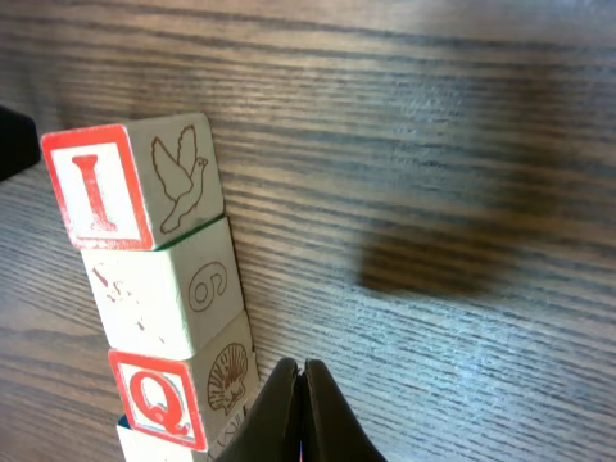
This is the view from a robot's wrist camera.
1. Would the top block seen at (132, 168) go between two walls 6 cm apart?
Yes.
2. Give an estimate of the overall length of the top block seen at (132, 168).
4.1 cm.
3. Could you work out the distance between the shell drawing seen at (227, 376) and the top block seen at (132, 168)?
6.6 cm.
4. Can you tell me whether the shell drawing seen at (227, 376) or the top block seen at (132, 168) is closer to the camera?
The top block.
